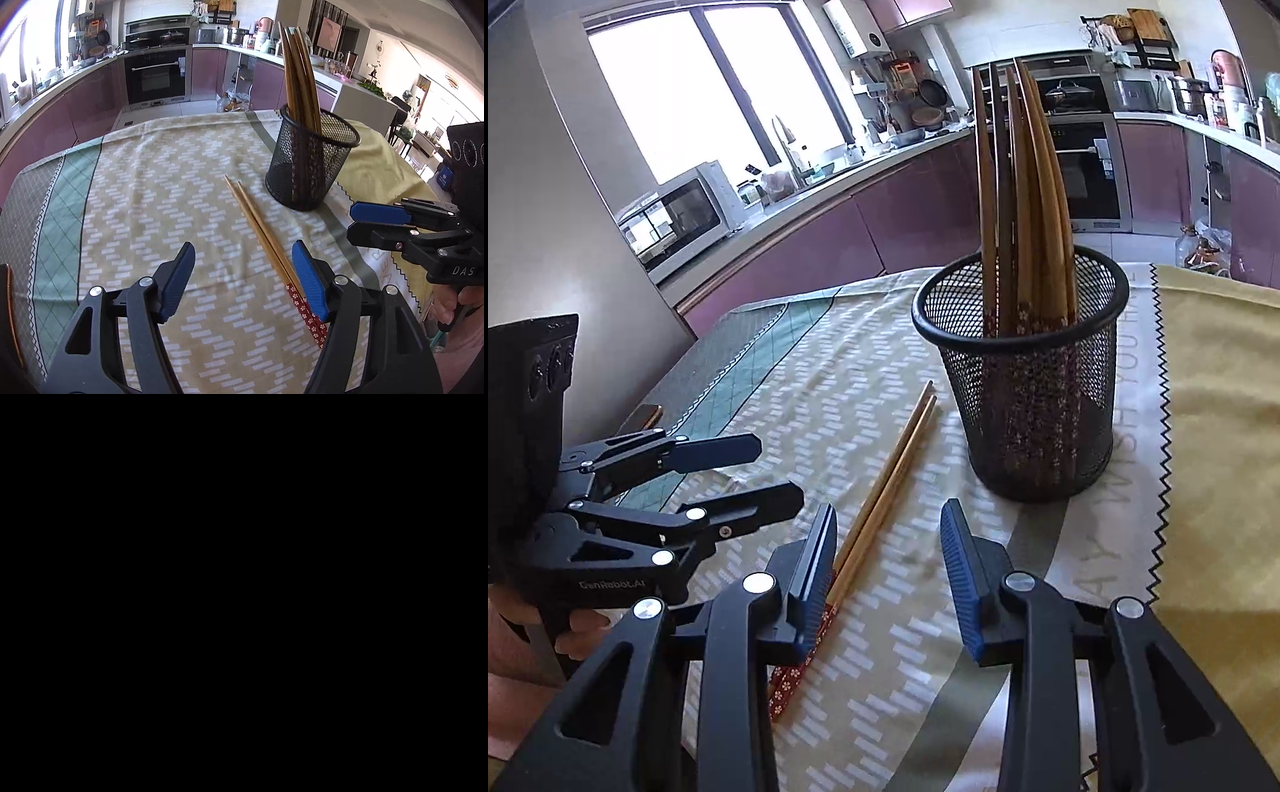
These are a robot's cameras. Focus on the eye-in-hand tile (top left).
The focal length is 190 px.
**Question:** Let me know whether the spot at <225, 218> is farther from the camera than 8.1 centimetres. Return a boolean.
**Answer:** true

**Question:** Quick one: depth of the black built-in oven at <155, 76>?
**Answer:** roughly 172.4 centimetres

**Question:** Looking at this photo, what's the depth of the spot at <92, 225>?
**Answer:** roughly 15.5 centimetres

**Question:** Does the spot at <238, 349> fall at a range of less than 27 centimetres from the camera? Return a boolean.
**Answer:** true

